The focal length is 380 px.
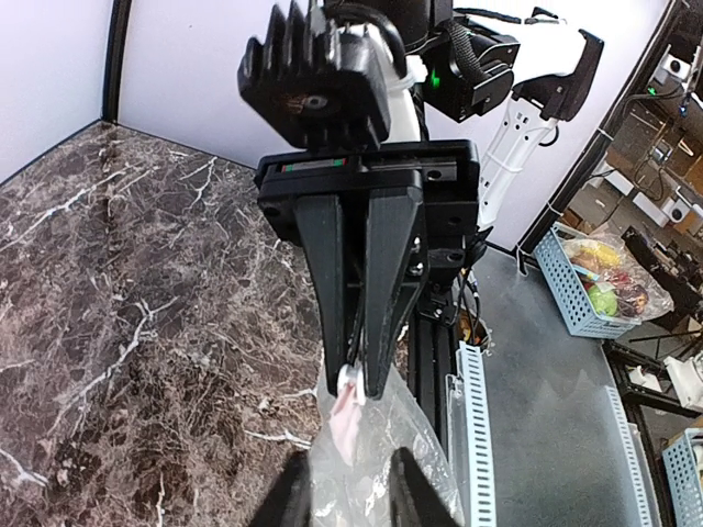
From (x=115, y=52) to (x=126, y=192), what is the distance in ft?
1.235

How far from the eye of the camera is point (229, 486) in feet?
0.989

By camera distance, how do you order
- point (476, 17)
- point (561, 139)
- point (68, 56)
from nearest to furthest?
1. point (476, 17)
2. point (68, 56)
3. point (561, 139)

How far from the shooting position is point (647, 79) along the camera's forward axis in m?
0.511

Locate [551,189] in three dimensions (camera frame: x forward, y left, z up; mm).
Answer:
(718, -452, 164)

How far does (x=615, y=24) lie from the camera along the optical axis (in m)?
0.478

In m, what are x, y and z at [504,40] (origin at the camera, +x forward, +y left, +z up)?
(0.222, -0.118, 0.163)

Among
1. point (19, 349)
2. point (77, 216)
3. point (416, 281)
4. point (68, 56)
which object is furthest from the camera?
point (68, 56)

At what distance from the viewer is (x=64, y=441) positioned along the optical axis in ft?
0.859

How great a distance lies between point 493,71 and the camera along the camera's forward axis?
0.682ft

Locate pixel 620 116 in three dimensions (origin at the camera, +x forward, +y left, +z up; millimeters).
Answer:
(573, -558, 298)

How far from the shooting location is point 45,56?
0.445 meters

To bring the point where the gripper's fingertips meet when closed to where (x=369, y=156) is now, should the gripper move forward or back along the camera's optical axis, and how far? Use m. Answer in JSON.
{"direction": "forward", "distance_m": 0.067}

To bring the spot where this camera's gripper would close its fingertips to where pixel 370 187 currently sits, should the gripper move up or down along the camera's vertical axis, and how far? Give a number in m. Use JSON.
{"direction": "up", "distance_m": 0.085}

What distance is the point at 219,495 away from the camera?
0.291m

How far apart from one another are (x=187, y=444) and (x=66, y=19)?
717 mm

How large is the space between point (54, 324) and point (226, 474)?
256 mm

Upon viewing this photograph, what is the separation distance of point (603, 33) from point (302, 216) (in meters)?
0.741

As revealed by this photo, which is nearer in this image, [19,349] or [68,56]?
[19,349]

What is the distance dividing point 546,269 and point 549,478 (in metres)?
0.491

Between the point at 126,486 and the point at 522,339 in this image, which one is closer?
the point at 126,486

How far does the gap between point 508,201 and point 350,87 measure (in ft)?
2.503

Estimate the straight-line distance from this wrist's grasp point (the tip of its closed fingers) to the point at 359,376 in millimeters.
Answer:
46

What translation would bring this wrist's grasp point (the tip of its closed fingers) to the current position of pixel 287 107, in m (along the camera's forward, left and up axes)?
(0.004, 0.018, 0.097)

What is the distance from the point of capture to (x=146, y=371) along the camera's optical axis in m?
0.353

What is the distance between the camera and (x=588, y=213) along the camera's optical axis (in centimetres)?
297.7
